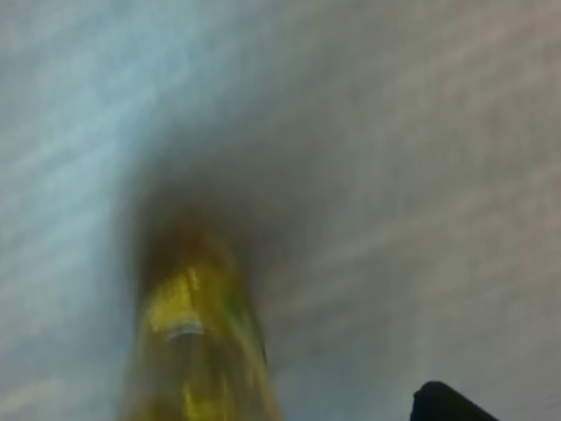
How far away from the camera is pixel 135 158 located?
0.212 meters

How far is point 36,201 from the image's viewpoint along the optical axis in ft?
0.684

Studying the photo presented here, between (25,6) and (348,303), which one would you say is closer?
(25,6)

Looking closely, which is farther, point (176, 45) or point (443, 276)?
point (443, 276)

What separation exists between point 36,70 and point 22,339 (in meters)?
0.102

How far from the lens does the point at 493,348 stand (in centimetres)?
24.0

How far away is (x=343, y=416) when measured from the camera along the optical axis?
23.5 centimetres

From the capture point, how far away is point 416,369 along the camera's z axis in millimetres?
237

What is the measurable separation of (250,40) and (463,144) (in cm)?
9.0

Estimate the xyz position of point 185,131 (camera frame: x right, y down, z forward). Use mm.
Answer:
(-36, -29, 214)

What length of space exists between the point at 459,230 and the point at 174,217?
110 millimetres

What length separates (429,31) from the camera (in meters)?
0.222

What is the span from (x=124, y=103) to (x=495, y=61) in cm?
14.0

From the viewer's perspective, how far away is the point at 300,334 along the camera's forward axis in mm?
229

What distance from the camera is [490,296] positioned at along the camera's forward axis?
0.779 feet

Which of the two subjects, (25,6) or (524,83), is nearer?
(25,6)

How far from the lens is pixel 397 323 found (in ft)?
0.766

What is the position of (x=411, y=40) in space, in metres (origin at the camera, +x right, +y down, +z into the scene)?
(0.048, -0.064, 0.221)

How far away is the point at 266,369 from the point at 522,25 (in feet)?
0.534

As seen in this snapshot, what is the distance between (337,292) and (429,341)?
0.042 meters

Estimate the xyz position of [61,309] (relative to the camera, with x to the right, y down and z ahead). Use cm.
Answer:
(-8.3, 3.8, 21.5)
